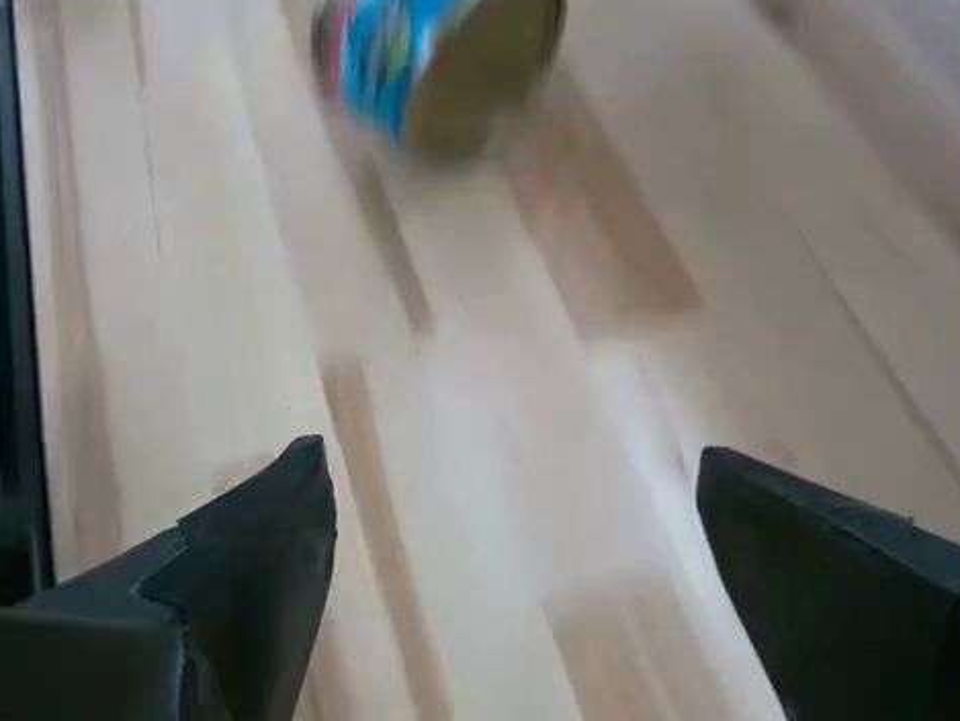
Operator: Give the fingertip-relative position of the small round tin at x=434, y=52, gripper frame. (Unit: cm) Round it.
Robot: 2 left, 7 up, 13 forward
